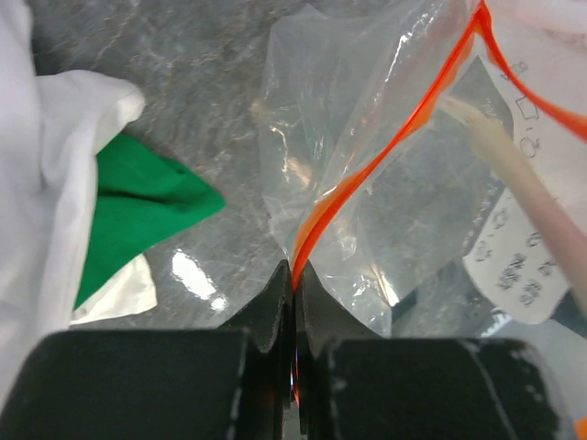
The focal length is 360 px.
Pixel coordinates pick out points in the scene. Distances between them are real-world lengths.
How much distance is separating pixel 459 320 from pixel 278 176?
0.946 feet

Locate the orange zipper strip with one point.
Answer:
(385, 150)

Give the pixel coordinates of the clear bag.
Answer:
(368, 118)

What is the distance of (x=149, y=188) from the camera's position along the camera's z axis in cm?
27.1

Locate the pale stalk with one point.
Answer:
[500,156]

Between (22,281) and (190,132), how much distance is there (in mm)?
153

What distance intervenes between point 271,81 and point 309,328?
0.256 metres

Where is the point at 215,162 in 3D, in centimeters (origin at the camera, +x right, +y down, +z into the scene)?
(-7.0, -4.9, 30.1)

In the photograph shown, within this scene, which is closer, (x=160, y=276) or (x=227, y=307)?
(x=160, y=276)

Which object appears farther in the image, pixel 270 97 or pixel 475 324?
pixel 475 324

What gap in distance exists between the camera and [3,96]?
203 mm

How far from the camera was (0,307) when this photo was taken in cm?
19.4

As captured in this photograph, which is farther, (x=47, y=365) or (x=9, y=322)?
(x=9, y=322)

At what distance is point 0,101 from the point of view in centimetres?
20.3

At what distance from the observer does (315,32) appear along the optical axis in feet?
0.962

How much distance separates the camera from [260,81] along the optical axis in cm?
29.1

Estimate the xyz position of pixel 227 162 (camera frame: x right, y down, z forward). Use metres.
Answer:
(-0.060, -0.050, 0.304)

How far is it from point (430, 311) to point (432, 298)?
17 millimetres

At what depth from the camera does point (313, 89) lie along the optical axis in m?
0.312

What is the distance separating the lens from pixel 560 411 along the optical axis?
0.099ft
